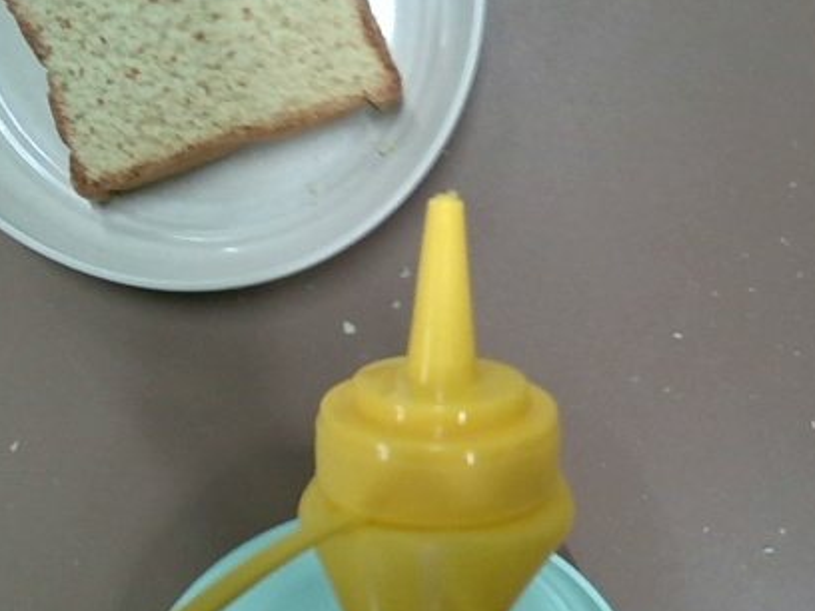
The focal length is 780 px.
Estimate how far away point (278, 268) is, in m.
0.265
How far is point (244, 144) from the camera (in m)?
0.276
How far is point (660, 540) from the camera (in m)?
0.316
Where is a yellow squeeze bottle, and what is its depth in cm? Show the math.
Pixel: (438, 442)
Edge pixels: (320, 546), (557, 467)
Span in pixels = sqrt((557 - 320)^2 + (546 - 467)^2) = 250 px
Physical span ≈ 3.6 cm
Distance = focal length * physical span / span in pixels = 780 * 3.6 / 250 = 11.2 cm
